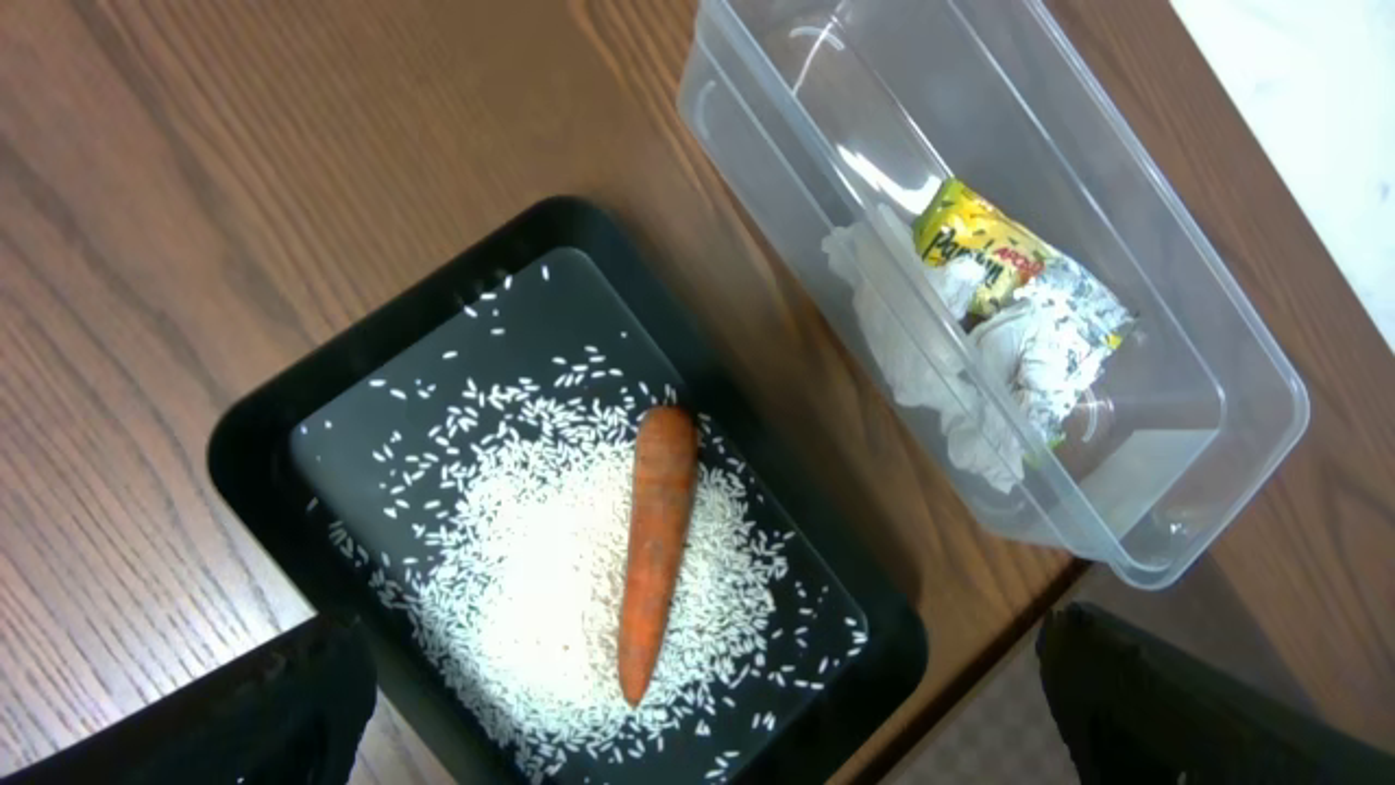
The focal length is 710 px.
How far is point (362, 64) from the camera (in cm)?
32.6
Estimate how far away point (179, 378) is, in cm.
29.4
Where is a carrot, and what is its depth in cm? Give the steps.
Location: (665, 445)
Opposite edges: (645, 693), (671, 408)
Size in pixels = sqrt((671 - 645)^2 + (693 - 408)^2) = 286 px
Real size ≈ 12.6 cm
Depth = focal length * real size / size in pixels = 710 * 12.6 / 286 = 31.3 cm
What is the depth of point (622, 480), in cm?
32.9
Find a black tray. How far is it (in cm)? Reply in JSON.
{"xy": [563, 232], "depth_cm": 32.7}
